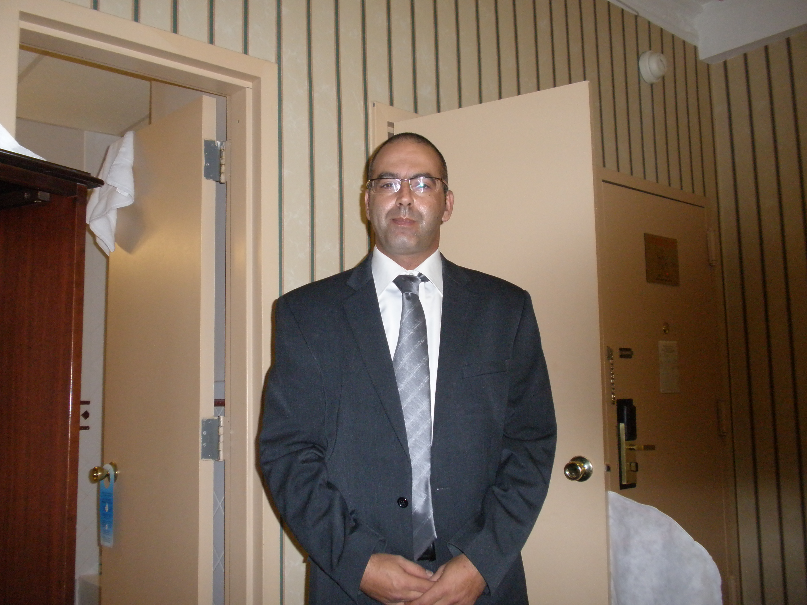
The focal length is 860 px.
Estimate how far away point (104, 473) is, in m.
2.627
